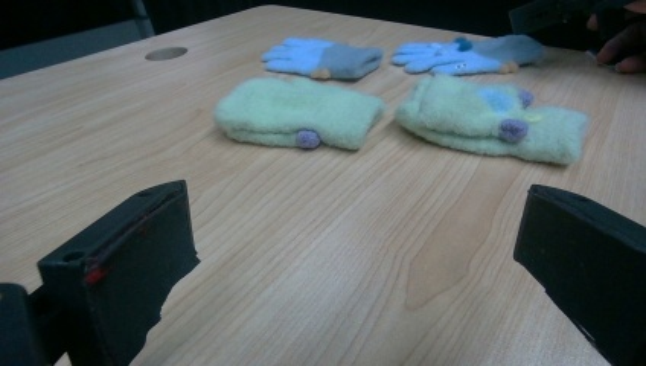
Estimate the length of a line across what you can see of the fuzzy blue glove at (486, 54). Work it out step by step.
Real size ≈ 14.5 cm
Edges: (392, 58), (542, 53)
Size in pixels = sqrt((542 - 392)^2 + (58 - 53)^2) = 150 px
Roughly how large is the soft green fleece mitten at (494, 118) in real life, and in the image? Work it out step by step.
Real size ≈ 11.3 cm
Edges: (401, 105), (584, 132)
Size in pixels = sqrt((584 - 401)^2 + (132 - 105)^2) = 185 px
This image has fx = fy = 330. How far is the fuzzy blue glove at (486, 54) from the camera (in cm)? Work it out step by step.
Depth = focal length * real size / size in pixels = 330 * 14.5 / 150 = 31.9 cm
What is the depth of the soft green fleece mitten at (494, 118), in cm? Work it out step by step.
Depth = focal length * real size / size in pixels = 330 * 11.3 / 185 = 20.2 cm
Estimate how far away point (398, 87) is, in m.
0.30
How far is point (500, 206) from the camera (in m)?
0.18
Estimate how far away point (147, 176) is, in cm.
21.3
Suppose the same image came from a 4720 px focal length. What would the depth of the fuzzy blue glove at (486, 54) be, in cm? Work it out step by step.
Depth = focal length * real size / size in pixels = 4720 * 14.5 / 150 = 456.3 cm
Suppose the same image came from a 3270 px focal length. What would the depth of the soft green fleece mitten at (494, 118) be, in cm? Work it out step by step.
Depth = focal length * real size / size in pixels = 3270 * 11.3 / 185 = 199.7 cm
